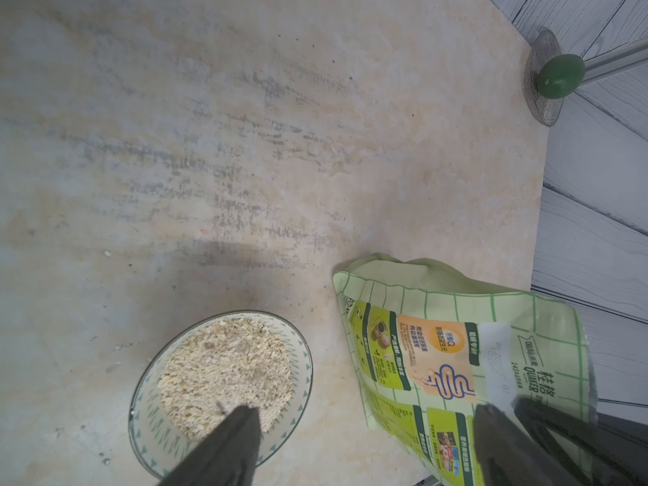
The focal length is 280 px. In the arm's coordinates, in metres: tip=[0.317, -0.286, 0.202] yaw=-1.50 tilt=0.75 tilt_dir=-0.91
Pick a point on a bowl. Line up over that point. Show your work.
Bowl: pixel (163, 446)
Spot straight below the gripper: (241, 316)
Gap right in the image ≈ -0.052 m
Gap up in the image ≈ -0.072 m
Image right, in the arm's axes = (cos(yaw), sin(yaw)) = (cos(-1.50), sin(-1.50)) = (0.071, -0.997)
Image up, in the arm's axes = (-sin(yaw), cos(yaw)) = (0.997, 0.071)
Move = gap right · image right + gap up · image up = -0.052 · (0.071, -0.997) + (-0.072) · (0.997, 0.071) = (-0.075, 0.047) m
New position = tip + move = (0.317, -0.286) + (-0.075, 0.047) = (0.242, -0.239) m
Distance to move = √((-0.075)² + 0.047²) = 0.089 m
Lined up already (within 0.02 m)? 0.089 ≥ 0.02, so no
